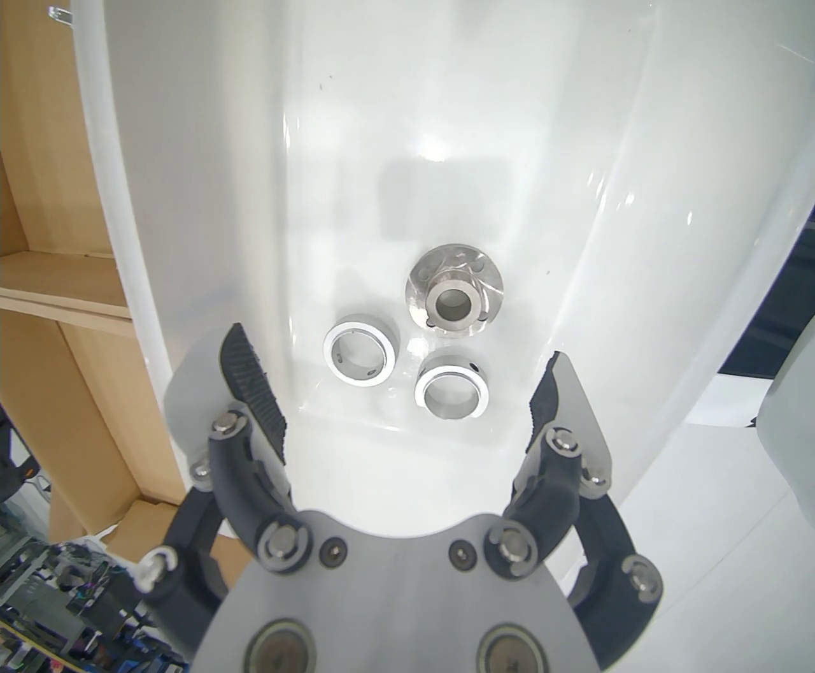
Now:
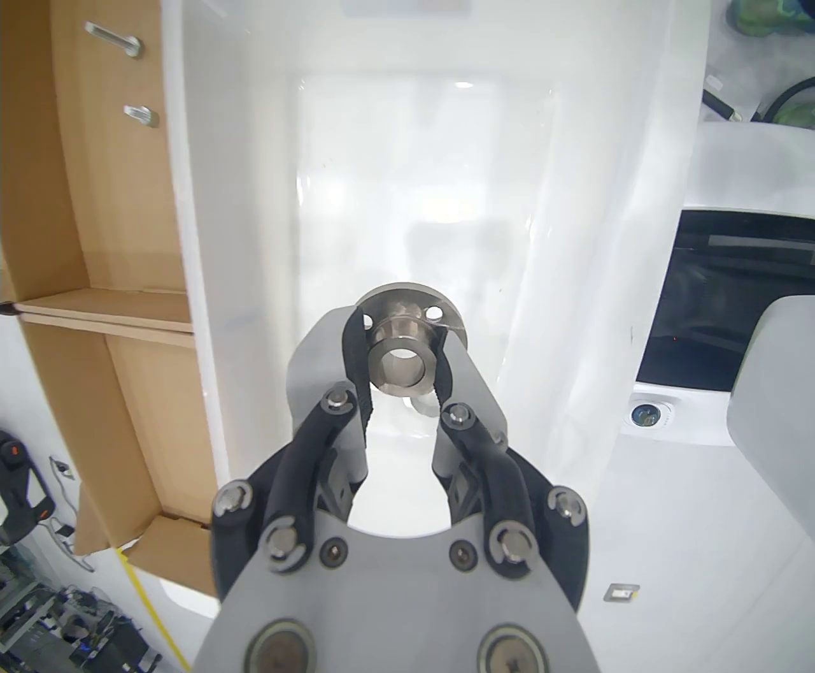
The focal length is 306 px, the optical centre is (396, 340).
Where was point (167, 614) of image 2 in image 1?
hidden
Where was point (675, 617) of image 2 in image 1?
hidden
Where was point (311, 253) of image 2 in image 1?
[303, 209]
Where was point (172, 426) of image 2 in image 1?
[143, 411]
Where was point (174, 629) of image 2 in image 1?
hidden
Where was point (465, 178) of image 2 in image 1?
[523, 111]
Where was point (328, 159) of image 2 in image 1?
[328, 73]
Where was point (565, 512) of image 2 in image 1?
on the gripper
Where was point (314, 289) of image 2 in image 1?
[307, 257]
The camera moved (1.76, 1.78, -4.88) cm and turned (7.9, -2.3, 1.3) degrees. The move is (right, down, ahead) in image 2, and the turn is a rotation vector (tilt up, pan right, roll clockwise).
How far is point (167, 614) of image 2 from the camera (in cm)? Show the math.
In image 1: hidden, so can't triangulate
Depth ~ 196.0 cm
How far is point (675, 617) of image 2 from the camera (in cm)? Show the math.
In image 1: hidden, so can't triangulate
Depth ~ 112.2 cm
